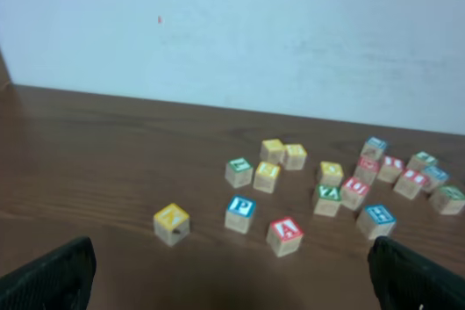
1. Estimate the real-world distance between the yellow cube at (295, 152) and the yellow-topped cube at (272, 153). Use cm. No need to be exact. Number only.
4
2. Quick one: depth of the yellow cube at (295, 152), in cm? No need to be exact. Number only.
46
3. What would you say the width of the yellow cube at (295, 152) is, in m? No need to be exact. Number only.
0.03
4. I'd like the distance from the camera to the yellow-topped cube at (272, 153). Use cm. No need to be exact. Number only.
46
